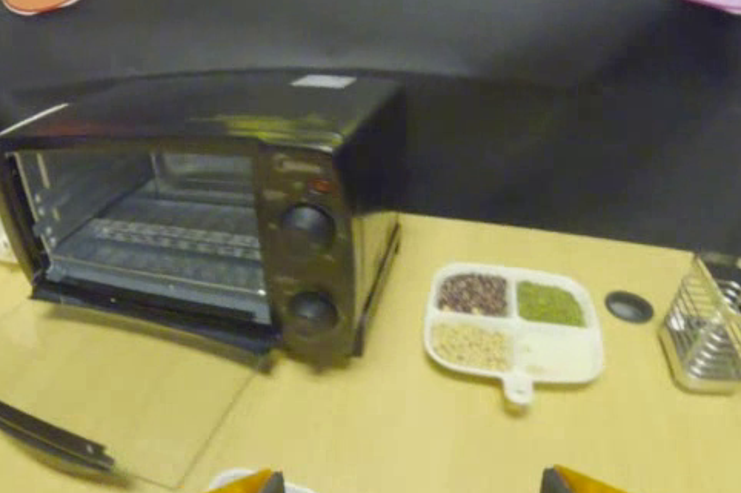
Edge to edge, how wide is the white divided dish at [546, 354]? ~16cm
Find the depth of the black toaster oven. ~56cm
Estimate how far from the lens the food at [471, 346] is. ~41cm
